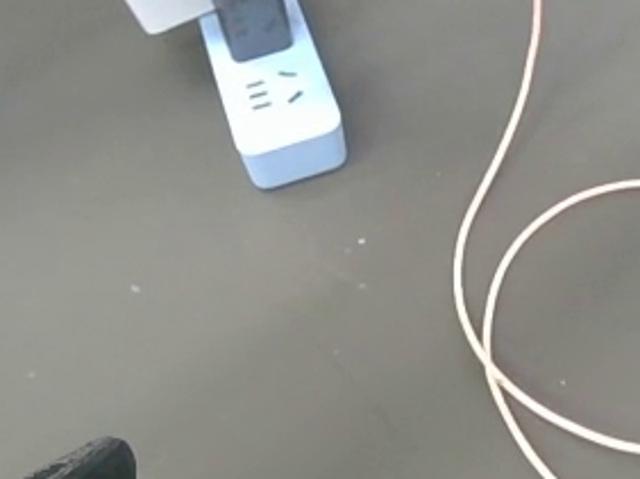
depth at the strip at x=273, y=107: 37.4 centimetres
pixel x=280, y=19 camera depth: 37.9 centimetres
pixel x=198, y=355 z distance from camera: 34.5 centimetres
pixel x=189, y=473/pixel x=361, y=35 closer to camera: pixel x=189, y=473
